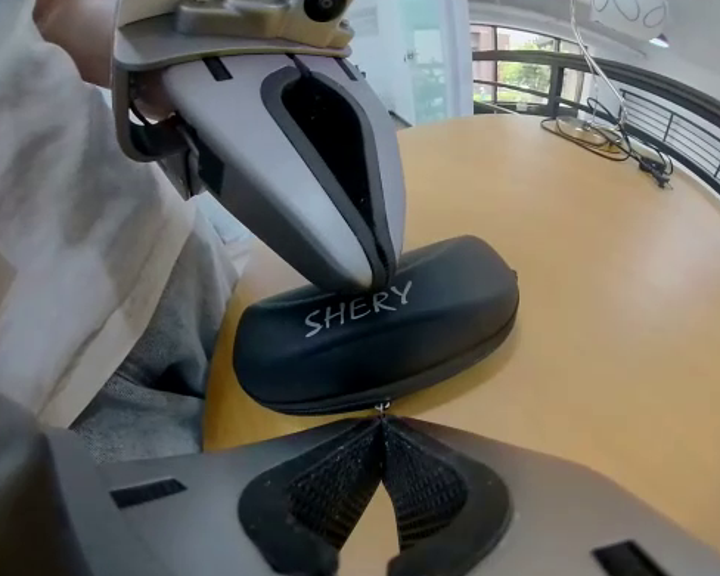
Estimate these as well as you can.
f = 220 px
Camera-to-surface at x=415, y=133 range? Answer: The distance from the camera to the surface at x=415, y=133 is 40 cm.
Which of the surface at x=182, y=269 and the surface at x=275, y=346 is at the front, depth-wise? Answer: Of the surface at x=182, y=269 and the surface at x=275, y=346, the lower depth value goes to the surface at x=275, y=346.
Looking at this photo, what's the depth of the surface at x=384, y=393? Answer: The camera sees the surface at x=384, y=393 at a depth of 9 cm.
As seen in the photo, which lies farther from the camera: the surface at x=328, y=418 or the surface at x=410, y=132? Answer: Comparing the surface at x=410, y=132 and the surface at x=328, y=418, the more distant object is the surface at x=410, y=132.
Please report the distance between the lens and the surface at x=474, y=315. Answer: The depth of the surface at x=474, y=315 is 9 cm.
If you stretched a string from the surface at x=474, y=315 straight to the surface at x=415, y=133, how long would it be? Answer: Measured in 3D, the distance from the surface at x=474, y=315 to the surface at x=415, y=133 is 45 cm.
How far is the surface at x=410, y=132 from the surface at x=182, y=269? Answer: In the real scene, the surface at x=410, y=132 and the surface at x=182, y=269 are separated by 46 cm, point to point.
